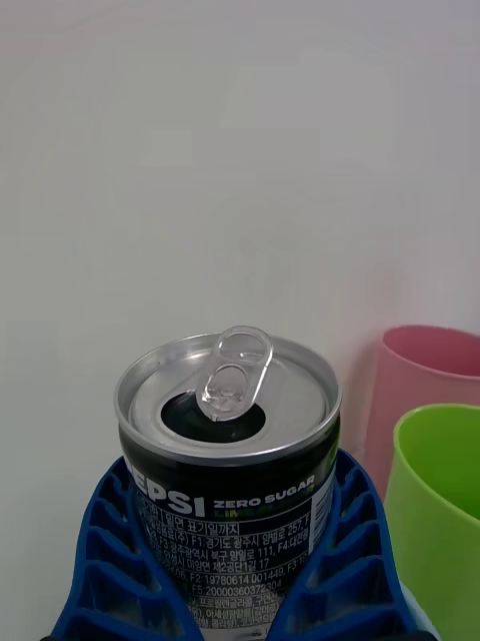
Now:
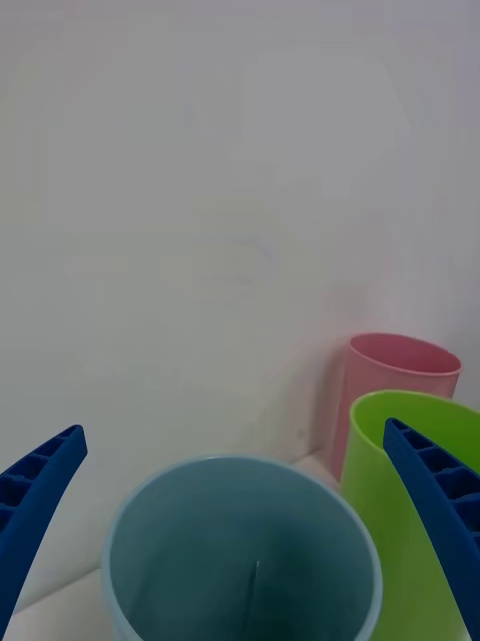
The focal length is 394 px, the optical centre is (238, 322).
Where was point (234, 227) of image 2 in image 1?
[245, 215]
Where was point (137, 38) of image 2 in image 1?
out of view
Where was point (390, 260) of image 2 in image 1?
[428, 240]
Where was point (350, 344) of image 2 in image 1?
[382, 339]
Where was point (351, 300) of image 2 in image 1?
[383, 289]
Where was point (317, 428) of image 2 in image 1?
[345, 431]
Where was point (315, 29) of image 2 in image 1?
out of view
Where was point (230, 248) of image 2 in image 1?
[241, 240]
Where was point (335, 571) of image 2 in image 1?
out of view
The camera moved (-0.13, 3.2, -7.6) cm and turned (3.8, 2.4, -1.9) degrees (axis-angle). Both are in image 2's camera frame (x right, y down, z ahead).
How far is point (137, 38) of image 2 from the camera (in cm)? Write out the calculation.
Same point in image 1: out of view, so can't triangulate
Depth ≈ 33.0 cm
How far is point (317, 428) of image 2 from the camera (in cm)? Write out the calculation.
Same point in image 1: (345, 431)
Lens distortion: small
Without the rotation = (345, 431) rotated by (-3.8, -2.4, 1.9) degrees = (325, 462)
Disparity in y = 462 - 428 = 34 px
Pixels from centre = 462 - 322 = 140 px
Depth = (focal length × move down - pixels from centre × move ahead) / disparity = (394 × 3.2 - 140 × (-7.6)) / 34 = (1260.8 - (-1064)) / 34 = 2324.8 / 34 = 68.4 cm
